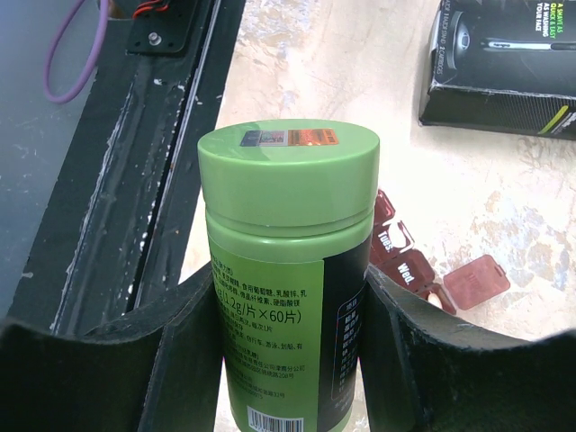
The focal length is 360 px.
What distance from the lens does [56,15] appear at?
0.427 meters

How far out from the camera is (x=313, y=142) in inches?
3.53

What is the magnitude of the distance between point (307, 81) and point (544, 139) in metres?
0.224

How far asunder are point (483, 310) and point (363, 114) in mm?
200

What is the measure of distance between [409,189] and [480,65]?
11.1 centimetres

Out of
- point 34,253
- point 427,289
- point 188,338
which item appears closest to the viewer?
point 188,338

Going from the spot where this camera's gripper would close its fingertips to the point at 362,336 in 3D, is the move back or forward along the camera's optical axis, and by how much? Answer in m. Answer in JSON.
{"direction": "back", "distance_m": 0.023}

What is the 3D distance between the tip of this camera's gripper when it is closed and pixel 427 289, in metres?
0.157

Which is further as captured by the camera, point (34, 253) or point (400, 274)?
point (34, 253)

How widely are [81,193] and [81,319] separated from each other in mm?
122

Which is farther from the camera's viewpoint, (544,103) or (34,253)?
(34,253)

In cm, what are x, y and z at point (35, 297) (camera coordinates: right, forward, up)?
(-23.6, 31.8, -6.9)

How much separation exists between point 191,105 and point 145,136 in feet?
0.186

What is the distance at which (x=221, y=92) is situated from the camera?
14.58 inches

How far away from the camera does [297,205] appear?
0.262 feet

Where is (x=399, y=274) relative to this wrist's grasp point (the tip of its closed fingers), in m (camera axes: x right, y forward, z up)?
(0.080, 0.117, -0.022)

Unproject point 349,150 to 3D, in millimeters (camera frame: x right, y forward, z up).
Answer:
(13, 83, 17)

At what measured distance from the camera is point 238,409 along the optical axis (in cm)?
12.1

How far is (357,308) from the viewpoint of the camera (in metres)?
0.106

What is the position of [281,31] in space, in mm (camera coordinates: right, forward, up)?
(-15, 383, 206)

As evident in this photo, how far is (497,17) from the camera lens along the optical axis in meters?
0.290

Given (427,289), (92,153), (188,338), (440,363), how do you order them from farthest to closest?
(92,153) → (427,289) → (188,338) → (440,363)

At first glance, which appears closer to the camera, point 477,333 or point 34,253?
point 477,333

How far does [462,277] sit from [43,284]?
0.359m

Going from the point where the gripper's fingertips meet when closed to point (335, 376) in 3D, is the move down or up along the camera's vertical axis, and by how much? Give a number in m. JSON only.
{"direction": "down", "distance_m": 0.030}

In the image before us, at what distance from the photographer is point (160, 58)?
0.388 metres

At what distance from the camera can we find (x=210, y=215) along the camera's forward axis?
3.64 inches
